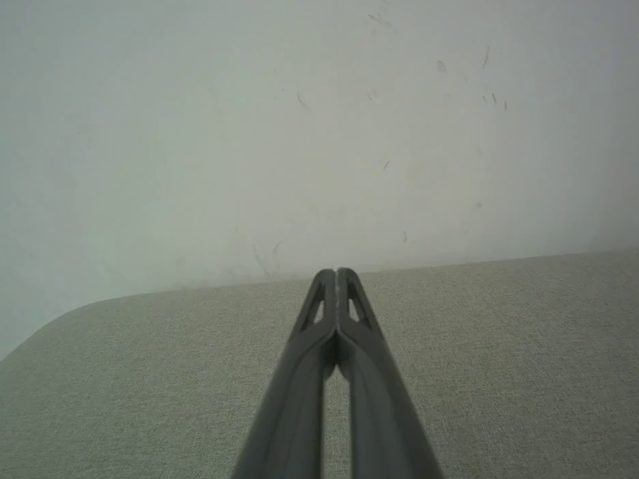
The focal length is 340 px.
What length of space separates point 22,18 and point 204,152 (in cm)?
27.8

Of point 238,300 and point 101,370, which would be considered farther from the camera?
point 238,300

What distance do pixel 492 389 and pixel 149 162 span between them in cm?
53.3

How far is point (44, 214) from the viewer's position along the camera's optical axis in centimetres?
56.9

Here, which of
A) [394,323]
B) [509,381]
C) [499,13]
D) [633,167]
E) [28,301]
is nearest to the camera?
[509,381]

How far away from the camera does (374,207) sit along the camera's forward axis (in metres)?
0.555

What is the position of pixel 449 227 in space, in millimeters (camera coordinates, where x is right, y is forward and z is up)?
(226, 569, 21)

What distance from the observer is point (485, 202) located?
21.43 inches

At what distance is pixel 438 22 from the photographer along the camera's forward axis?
423mm

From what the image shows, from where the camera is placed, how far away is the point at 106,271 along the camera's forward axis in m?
0.626

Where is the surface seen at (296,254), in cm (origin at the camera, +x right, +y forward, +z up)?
(-3.9, 60.5, -2.6)

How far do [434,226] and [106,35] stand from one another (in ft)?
1.815

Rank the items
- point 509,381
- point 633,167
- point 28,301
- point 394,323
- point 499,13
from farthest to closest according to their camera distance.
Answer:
point 28,301, point 633,167, point 499,13, point 394,323, point 509,381

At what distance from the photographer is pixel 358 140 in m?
0.500

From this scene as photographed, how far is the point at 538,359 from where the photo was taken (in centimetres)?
26.9

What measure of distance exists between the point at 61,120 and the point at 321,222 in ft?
1.342

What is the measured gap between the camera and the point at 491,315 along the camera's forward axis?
0.330 metres

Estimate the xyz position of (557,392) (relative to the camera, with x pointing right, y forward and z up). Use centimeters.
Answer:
(18.1, 24.0, -11.7)

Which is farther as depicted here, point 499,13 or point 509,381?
point 499,13

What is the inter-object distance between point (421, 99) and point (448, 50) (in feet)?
0.239

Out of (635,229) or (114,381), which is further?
(635,229)

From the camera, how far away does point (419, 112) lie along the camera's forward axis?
0.479m

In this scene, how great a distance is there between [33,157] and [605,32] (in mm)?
865
